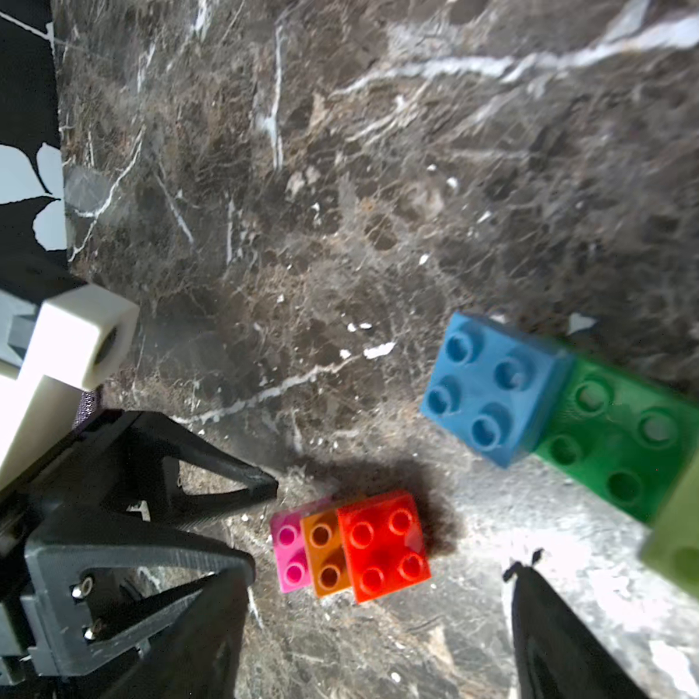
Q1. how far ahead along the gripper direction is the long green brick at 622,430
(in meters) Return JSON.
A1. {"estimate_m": 0.025}

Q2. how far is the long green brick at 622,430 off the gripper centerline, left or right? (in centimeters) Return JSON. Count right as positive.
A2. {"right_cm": 6.6}

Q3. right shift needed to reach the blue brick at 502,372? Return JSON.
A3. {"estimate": true}

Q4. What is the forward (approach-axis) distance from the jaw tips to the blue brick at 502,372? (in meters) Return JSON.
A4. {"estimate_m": 0.031}

